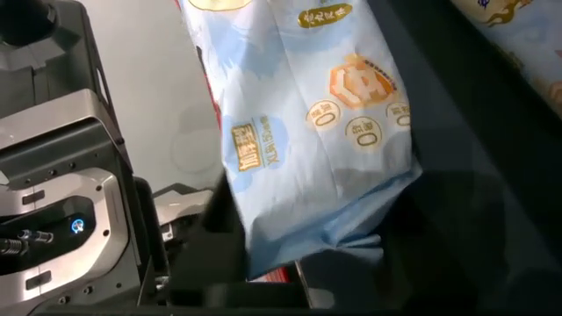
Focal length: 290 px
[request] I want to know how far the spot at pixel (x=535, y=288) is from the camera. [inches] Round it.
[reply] 6 in
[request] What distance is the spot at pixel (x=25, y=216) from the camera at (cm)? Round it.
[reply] 34 cm
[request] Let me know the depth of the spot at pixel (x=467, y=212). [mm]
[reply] 165 mm
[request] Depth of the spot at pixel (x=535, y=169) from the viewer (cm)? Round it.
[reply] 16 cm
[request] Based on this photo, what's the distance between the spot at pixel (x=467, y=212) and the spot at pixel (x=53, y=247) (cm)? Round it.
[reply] 43 cm
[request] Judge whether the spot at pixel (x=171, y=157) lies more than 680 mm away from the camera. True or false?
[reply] true
